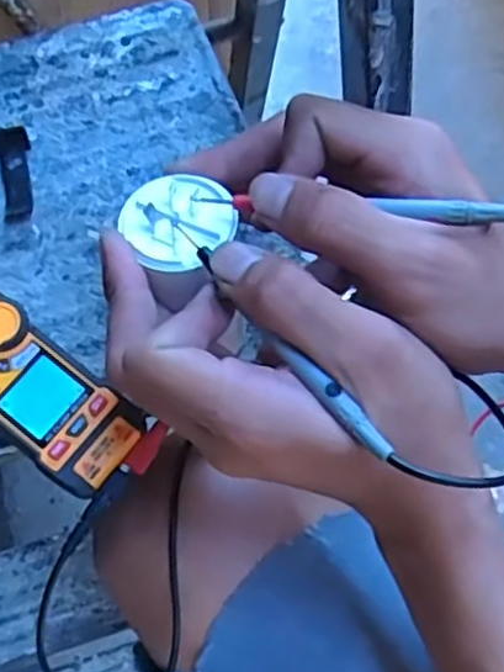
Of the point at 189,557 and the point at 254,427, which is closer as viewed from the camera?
the point at 254,427

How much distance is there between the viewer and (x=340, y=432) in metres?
0.269

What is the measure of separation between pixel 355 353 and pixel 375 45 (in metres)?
0.123

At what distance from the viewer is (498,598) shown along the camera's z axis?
0.959 ft

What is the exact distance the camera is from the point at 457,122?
170.9 centimetres

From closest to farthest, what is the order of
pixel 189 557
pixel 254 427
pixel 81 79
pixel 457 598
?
pixel 254 427 → pixel 457 598 → pixel 189 557 → pixel 81 79

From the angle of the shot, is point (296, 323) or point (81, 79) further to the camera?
point (81, 79)

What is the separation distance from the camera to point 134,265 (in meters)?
0.311

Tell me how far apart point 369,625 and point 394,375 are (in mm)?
173

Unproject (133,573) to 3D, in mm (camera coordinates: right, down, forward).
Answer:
(-63, 126, 400)

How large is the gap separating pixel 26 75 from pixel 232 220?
8.59 inches

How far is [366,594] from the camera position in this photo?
0.391 metres

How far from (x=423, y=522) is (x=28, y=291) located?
239 mm

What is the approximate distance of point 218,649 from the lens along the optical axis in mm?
375

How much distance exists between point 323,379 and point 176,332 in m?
0.056

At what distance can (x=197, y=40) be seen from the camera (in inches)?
18.61

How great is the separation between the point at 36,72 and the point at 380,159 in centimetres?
26.0

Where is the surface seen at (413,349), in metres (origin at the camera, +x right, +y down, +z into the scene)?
(0.058, 0.005, 0.281)

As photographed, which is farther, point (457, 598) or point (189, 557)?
point (189, 557)

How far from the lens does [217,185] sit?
32.7 centimetres

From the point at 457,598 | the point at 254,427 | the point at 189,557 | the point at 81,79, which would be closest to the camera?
the point at 254,427

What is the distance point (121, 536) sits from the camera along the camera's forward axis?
0.395 m

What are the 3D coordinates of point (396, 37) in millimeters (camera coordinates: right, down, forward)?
(55, -115, 301)
